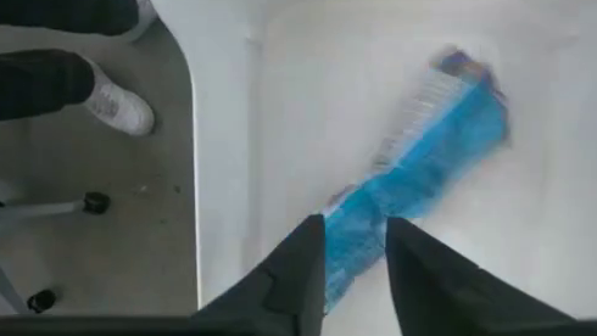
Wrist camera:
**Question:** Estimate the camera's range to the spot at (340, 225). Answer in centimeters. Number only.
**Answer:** 15.1

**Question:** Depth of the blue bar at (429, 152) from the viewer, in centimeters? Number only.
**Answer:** 15.2

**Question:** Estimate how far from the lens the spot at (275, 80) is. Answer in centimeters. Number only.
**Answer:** 17.9

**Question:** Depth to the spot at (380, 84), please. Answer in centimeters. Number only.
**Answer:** 17.4

